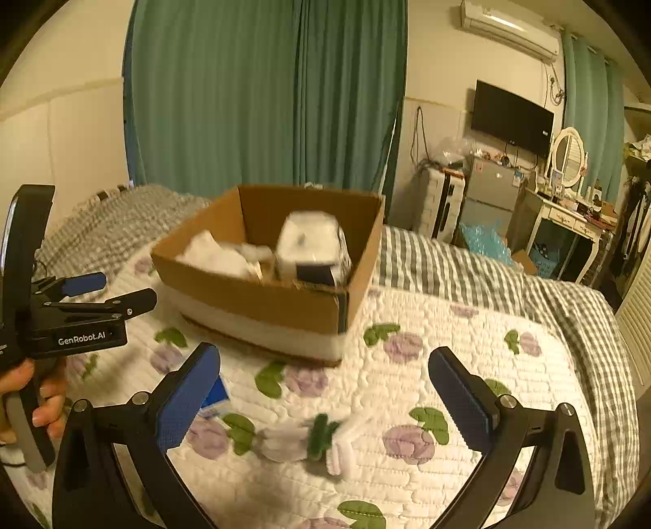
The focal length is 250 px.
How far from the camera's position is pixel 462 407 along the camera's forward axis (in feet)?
0.231

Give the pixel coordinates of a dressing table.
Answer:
(570, 220)

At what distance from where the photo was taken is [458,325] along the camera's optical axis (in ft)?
0.944

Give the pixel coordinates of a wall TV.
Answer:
[511, 118]

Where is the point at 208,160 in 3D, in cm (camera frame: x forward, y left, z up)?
(119.8, 65.4, 63.5)

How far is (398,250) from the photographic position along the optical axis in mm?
416

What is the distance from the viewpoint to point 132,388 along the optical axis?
0.660 ft

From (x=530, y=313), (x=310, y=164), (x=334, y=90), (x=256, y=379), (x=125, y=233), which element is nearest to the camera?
(x=256, y=379)

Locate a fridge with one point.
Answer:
(488, 195)

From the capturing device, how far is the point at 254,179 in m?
1.679

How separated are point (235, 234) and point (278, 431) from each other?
295mm

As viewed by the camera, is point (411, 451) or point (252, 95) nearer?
point (411, 451)

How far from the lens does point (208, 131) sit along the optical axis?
1119 millimetres

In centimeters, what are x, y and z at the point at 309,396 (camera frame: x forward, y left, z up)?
(22.1, 1.4, -11.8)

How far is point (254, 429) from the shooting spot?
19.1 centimetres

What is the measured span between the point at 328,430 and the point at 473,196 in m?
1.729

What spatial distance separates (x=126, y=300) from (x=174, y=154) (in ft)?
3.873

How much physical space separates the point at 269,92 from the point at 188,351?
187.8cm

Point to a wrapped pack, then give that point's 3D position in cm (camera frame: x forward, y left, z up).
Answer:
(311, 248), at (18.9, 1.0, 1.9)

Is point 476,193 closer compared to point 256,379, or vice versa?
point 256,379

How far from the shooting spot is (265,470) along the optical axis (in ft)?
0.511
